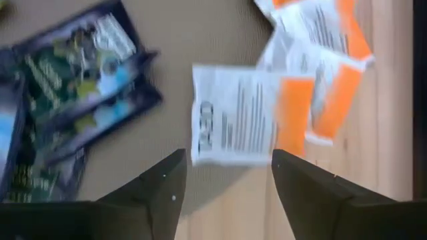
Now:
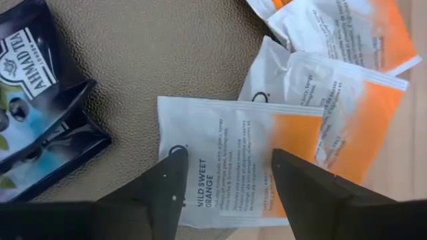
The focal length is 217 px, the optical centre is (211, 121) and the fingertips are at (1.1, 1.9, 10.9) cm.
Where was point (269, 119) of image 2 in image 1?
[277, 83]
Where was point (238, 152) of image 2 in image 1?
[252, 106]
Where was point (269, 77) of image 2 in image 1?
[277, 54]
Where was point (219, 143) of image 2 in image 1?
[238, 99]
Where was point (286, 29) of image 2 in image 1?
[283, 24]
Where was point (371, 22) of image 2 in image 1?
[339, 26]
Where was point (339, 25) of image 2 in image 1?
[317, 25]
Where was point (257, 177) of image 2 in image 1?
[266, 125]
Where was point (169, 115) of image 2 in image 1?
[201, 79]
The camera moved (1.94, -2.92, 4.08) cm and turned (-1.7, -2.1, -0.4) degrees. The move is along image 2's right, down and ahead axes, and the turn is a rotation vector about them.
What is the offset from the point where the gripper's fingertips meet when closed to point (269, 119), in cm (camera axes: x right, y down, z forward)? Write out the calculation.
Same point in image 1: (277, 83)
Lens distortion: small
Corrected for the turn = (277, 83) rotated by (1.7, 2.1, 0.4) degrees = (286, 76)
Disparity in y = 76 - 119 = -43 px
Pixels from centre = 76 - 121 = -45 px
Depth = (focal length * move down - pixels from centre * move ahead) / disparity = (217 * (-2.92) - (-45) * 4.08) / (-43) = (-633.64 - (-183.6)) / (-43) = -450.04 / (-43) = 10.5 cm
Right of the camera = (x - centre x) * depth / focal length = (269 - 211) * 10.5 / 217 = 2.8 cm
Down from the camera = (y - centre y) * depth / focal length = (119 - 121) * 10.5 / 217 = -0.1 cm
Offset = (right, down, depth) - fingertips = (2.8, -0.1, 10.5) - (1.1, 1.9, 10.9) = (1.7, -2.0, -0.4) cm
Between the fingers? no
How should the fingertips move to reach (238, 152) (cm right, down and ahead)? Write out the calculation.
Same point in image 1: (252, 106)
Lens distortion: small
Corrected for the turn = (252, 106) rotated by (1.7, 2.1, 0.4) degrees = (261, 100)
Disparity in y = 100 - 152 = -52 px
Pixels from centre = 100 - 121 = -21 px
Depth = (focal length * move down - pixels from centre * move ahead) / disparity = (217 * (-2.92) - (-21) * 4.08) / (-52) = (-633.64 - (-85.68)) / (-52) = -547.96 / (-52) = 10.5 cm
Right of the camera = (x - centre x) * depth / focal length = (238 - 211) * 10.5 / 217 = 1.3 cm
Down from the camera = (y - centre y) * depth / focal length = (152 - 121) * 10.5 / 217 = 1.5 cm
Offset = (right, down, depth) - fingertips = (1.3, 1.5, 10.5) - (1.1, 1.9, 10.9) = (0.2, -0.4, -0.4) cm
Between the fingers? yes
